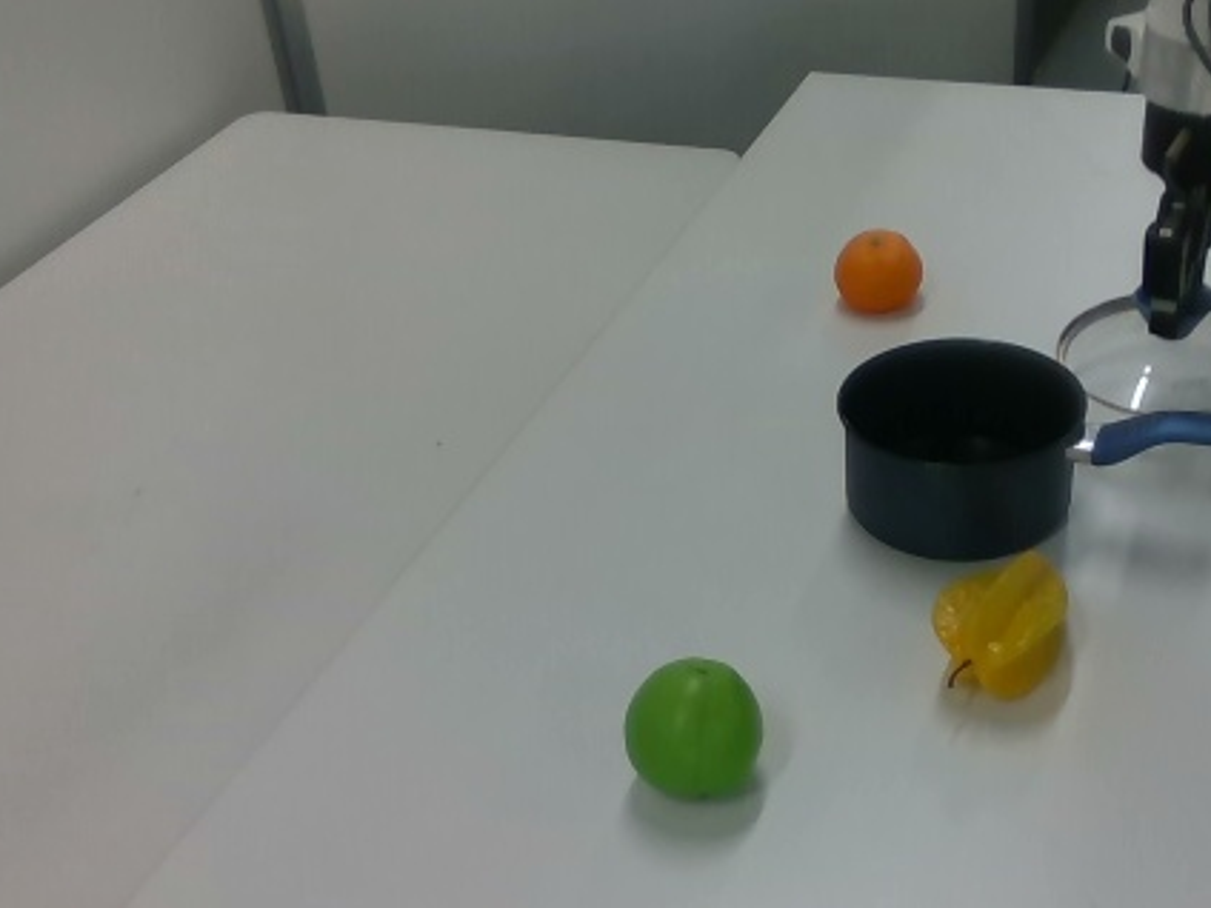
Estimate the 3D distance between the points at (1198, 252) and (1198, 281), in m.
0.083
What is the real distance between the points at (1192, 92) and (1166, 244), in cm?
10.3
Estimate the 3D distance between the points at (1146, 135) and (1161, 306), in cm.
12.6
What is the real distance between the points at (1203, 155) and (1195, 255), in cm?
7.9
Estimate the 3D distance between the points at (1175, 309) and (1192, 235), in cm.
5.6
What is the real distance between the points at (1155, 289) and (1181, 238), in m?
0.051
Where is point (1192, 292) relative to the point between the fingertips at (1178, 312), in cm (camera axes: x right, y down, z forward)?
1.5, -1.7, 1.6
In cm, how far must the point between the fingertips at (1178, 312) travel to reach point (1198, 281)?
3.1
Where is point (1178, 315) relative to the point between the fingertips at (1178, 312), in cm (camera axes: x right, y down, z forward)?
-1.0, 0.7, -3.8
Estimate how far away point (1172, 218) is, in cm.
120.4
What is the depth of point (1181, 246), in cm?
119.2
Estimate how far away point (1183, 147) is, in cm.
118.0
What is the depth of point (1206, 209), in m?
1.220
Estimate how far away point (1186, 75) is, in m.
1.142
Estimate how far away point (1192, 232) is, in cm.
122.5
